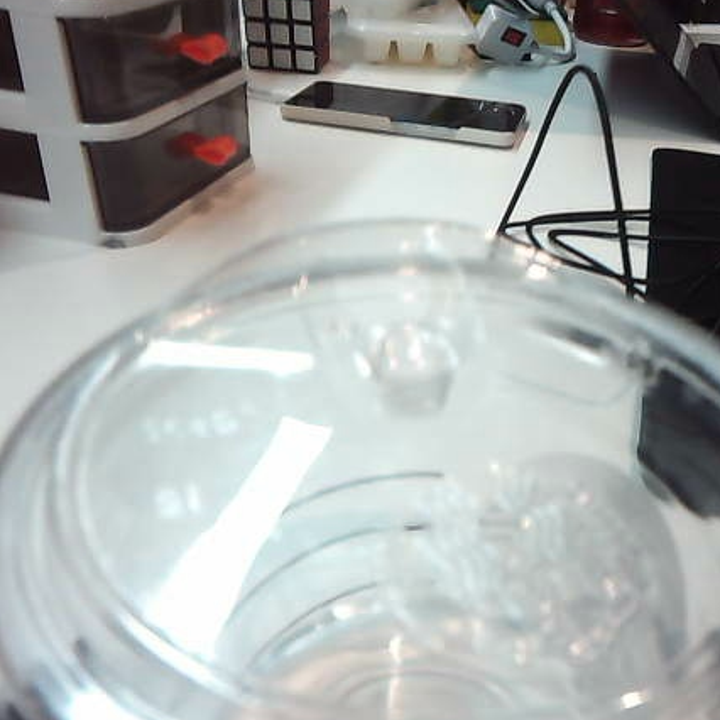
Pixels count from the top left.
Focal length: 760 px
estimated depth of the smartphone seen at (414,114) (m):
0.53
